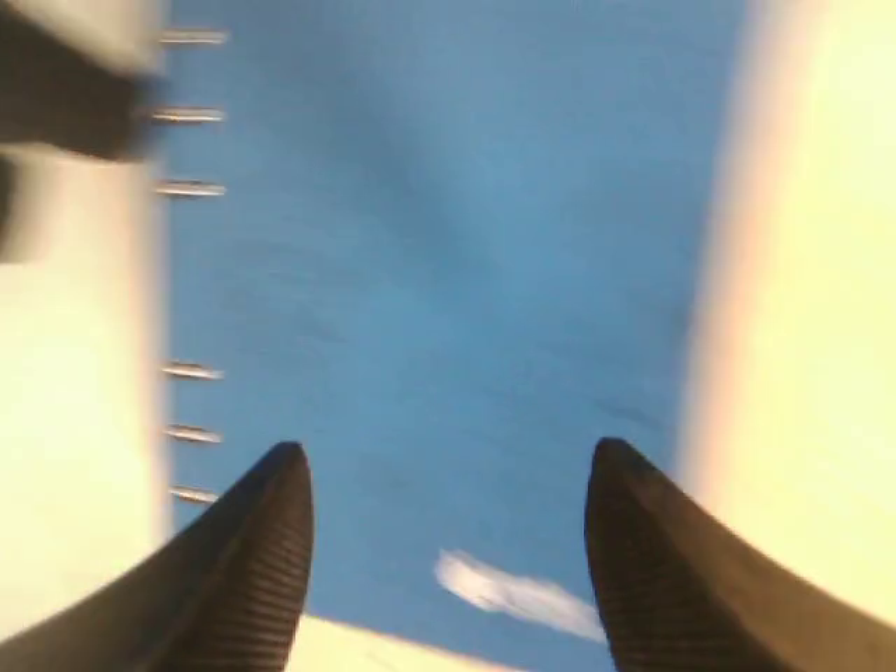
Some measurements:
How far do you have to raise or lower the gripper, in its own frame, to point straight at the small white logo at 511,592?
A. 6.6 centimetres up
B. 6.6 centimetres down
B.
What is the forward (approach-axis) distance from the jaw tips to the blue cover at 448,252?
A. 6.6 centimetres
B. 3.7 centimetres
A.
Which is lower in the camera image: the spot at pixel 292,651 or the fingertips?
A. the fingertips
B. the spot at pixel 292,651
B.
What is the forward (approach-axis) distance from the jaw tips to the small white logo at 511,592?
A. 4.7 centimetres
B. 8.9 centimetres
A.
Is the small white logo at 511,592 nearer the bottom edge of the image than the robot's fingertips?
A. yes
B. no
A.
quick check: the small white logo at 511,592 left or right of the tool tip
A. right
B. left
A.
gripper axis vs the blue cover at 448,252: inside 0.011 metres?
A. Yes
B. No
B.
